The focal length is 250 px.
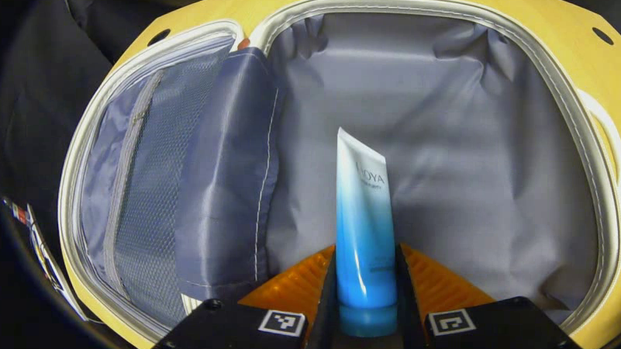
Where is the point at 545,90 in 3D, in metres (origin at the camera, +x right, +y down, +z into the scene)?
(0.146, -0.058, 0.095)

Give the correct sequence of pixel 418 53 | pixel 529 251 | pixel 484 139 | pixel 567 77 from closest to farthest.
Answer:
pixel 567 77 < pixel 529 251 < pixel 484 139 < pixel 418 53

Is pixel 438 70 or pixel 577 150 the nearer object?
pixel 577 150

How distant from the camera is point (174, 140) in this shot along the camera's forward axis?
168 millimetres

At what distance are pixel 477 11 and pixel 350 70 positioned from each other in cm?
12.1

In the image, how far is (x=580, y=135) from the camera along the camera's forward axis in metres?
0.071

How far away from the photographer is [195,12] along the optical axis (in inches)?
14.26

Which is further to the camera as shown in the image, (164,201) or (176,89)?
(176,89)

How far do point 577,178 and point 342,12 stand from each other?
21.6cm

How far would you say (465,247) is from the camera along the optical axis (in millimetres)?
128

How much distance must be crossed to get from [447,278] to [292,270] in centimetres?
7.7

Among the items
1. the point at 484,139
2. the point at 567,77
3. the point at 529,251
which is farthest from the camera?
the point at 484,139

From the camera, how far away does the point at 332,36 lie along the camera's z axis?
18.5cm

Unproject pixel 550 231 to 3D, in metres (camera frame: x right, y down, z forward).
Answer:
(0.140, 0.047, 0.095)

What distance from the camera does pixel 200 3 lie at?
1.255ft

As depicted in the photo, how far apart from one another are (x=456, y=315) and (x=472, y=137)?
0.141 metres

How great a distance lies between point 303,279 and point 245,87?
0.125 m

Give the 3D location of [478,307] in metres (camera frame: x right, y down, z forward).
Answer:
(0.054, 0.057, 0.061)

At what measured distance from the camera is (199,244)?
0.342 ft

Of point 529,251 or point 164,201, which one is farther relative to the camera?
point 164,201

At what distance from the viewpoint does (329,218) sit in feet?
0.520

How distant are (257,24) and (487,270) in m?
0.385

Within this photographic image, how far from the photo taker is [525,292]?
99 millimetres
